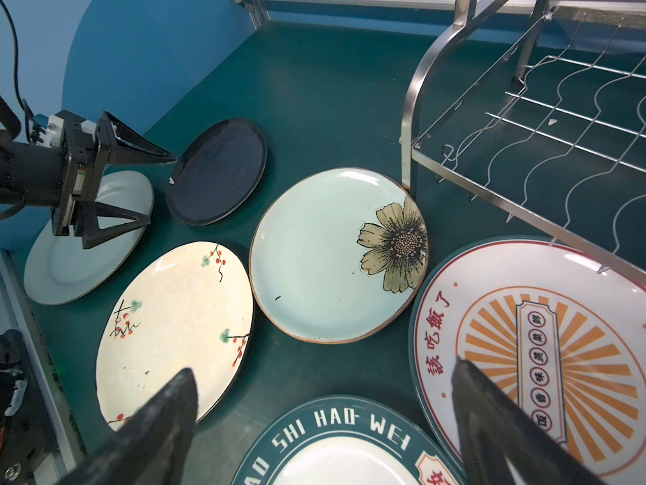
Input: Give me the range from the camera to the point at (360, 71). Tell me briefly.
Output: Its depth is about 470 millimetres.
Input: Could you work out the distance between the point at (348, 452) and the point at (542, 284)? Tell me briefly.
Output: I'd say 215 millimetres.
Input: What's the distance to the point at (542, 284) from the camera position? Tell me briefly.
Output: It's 256 millimetres away.
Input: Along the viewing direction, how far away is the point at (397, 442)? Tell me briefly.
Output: Looks like 229 millimetres.
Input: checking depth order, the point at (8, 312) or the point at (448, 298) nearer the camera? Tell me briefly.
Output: The point at (448, 298) is closest.
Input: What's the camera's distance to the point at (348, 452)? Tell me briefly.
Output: Approximately 237 millimetres.
